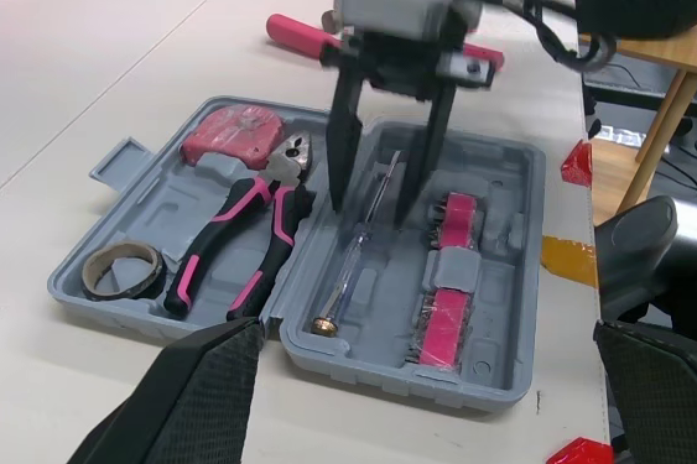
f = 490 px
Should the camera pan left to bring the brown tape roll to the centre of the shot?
Yes.
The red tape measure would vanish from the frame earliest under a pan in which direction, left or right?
Right.
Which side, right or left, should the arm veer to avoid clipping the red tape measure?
Right.
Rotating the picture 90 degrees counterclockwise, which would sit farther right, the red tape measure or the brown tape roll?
The brown tape roll.
